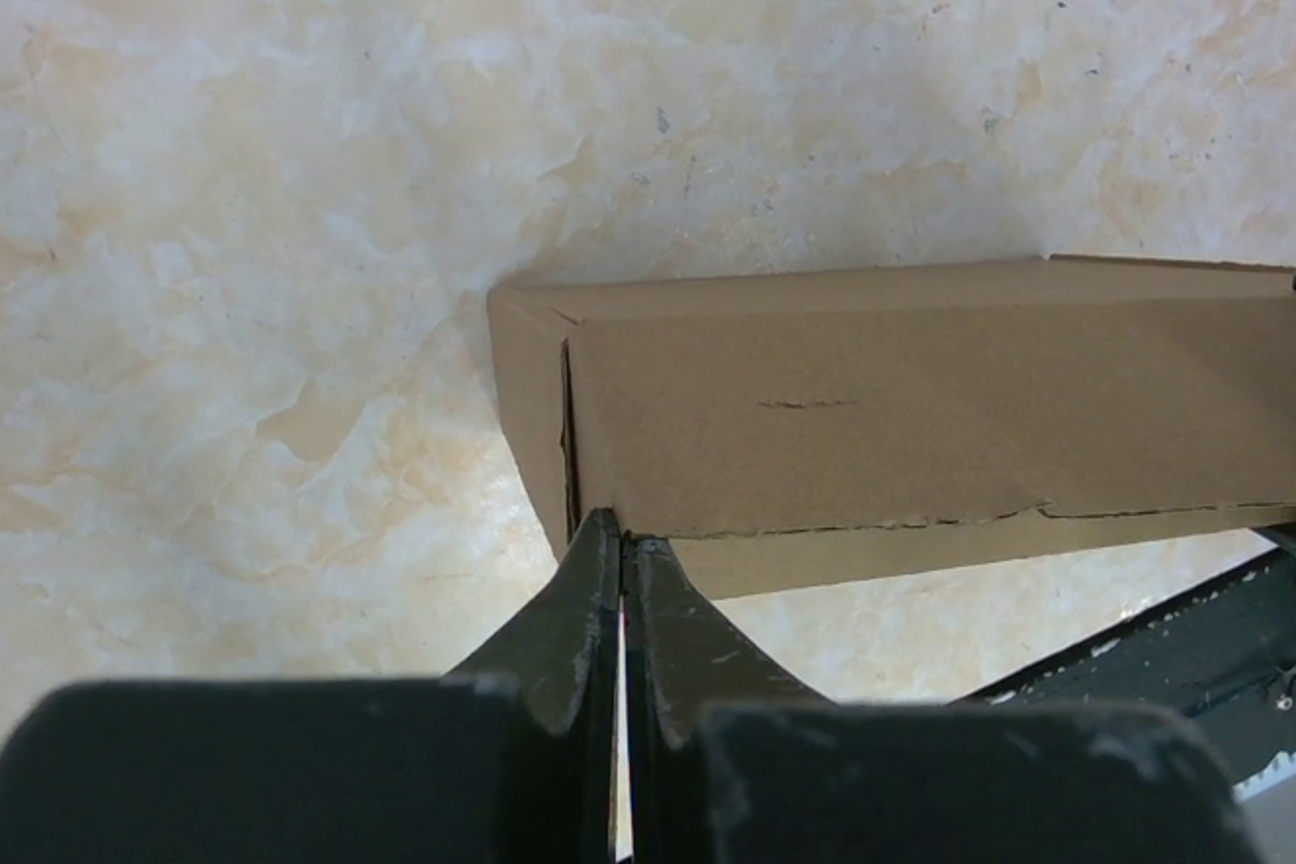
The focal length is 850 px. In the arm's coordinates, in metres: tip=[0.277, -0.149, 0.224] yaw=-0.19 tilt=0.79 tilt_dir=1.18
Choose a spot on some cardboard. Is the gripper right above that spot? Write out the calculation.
Cardboard: at (857, 425)
Where the gripper would land: (527, 422)
Gap right in the image ≈ 0.049 m
Gap up in the image ≈ 0.017 m
Image right, in the arm's axes = (cos(yaw), sin(yaw)) = (cos(-0.19), sin(-0.19)) = (0.982, -0.189)
Image up, in the arm's axes = (-sin(yaw), cos(yaw)) = (0.189, 0.982)
Move = gap right × image right + gap up × image up = 0.049 × (0.982, -0.189) + 0.017 × (0.189, 0.982) = (0.051, 0.007) m
Target = tip + move = (0.277, -0.149) + (0.051, 0.007) = (0.328, -0.142) m
Length of the move = √(0.051² + 0.007²) = 0.051 m
Lined up (within 0.02 m)? 0.051 ≥ 0.02, so no
